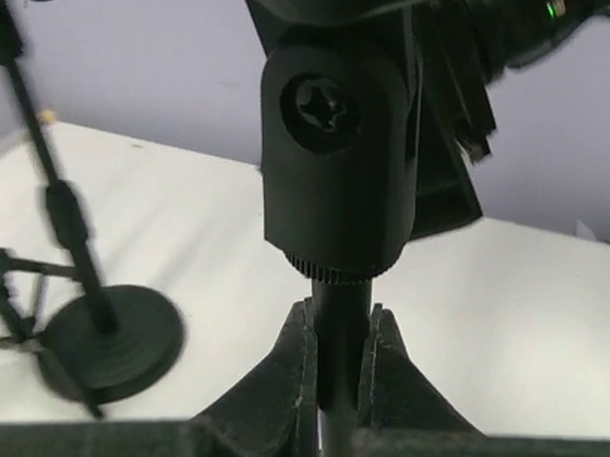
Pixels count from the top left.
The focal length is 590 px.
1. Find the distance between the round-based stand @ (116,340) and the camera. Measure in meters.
I'd estimate 0.458 meters.
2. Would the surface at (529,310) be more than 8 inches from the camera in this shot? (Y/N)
Y
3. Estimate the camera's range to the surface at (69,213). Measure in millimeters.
About 387 millimeters from the camera.
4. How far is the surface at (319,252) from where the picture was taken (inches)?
3.9 inches, roughly.
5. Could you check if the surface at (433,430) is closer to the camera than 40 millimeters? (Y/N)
N
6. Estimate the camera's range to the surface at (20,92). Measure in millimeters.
It's about 340 millimeters away.
